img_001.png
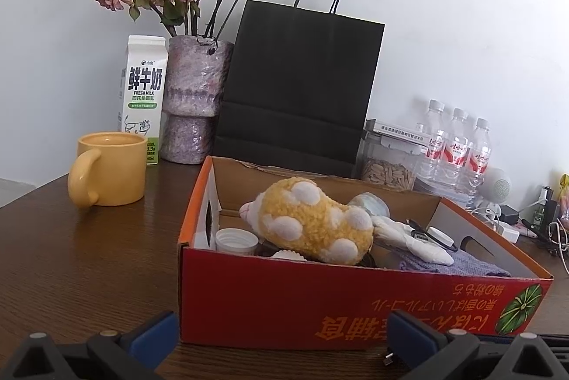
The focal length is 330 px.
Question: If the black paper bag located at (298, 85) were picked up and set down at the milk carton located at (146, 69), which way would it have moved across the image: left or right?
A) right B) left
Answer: B

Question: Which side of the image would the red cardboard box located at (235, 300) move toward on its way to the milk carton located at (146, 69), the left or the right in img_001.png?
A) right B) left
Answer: B

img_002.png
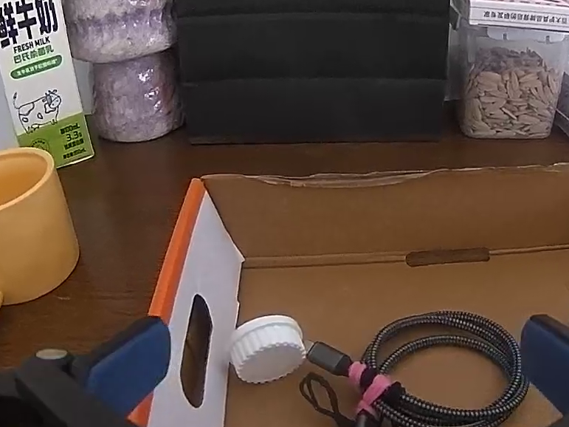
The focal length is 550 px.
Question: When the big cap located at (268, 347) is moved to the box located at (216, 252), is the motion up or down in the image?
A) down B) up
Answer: B

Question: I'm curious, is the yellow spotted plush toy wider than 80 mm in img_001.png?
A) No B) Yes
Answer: A

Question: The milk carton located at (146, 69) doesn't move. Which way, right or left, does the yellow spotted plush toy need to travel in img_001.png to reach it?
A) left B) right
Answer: A

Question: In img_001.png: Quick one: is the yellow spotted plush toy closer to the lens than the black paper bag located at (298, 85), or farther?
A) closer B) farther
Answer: A

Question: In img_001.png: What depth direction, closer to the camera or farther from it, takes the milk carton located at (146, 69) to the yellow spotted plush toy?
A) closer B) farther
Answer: A

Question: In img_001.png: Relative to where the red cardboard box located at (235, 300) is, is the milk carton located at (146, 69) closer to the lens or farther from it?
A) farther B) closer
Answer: A

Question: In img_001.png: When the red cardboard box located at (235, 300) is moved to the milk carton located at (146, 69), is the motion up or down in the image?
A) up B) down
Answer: A

